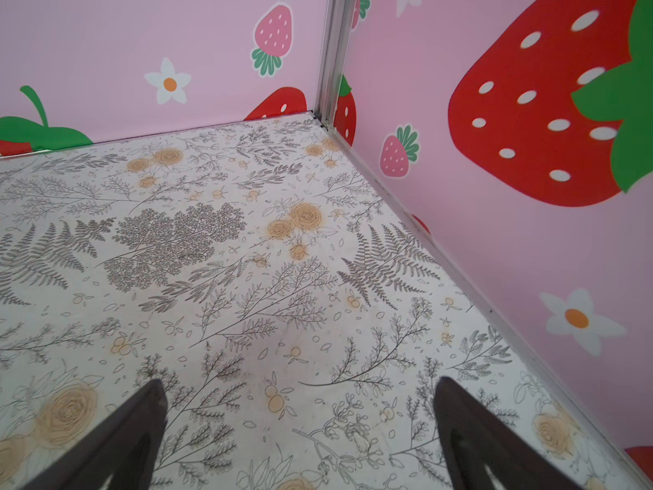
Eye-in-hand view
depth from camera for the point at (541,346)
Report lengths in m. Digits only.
0.342
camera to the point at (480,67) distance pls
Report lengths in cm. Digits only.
30.5
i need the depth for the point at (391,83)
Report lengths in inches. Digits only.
16.4
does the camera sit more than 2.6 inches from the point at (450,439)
yes
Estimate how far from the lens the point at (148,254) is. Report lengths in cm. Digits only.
28.2
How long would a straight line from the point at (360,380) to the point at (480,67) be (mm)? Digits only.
322
